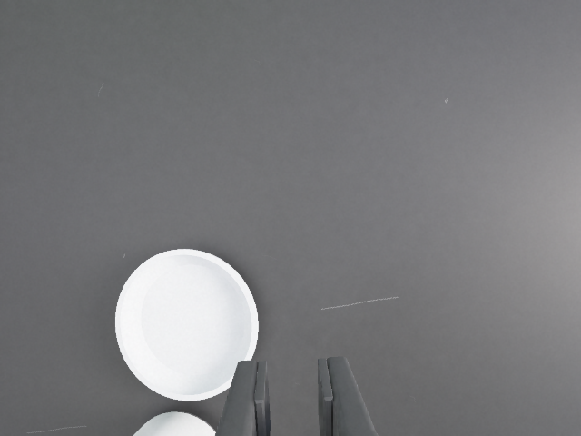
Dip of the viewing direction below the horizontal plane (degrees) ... 81
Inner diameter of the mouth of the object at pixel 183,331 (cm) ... 6.8
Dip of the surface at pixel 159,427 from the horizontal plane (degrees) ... 90
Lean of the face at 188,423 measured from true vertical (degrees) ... 0
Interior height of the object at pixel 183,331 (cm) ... 0.9
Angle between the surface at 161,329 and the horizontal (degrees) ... 0
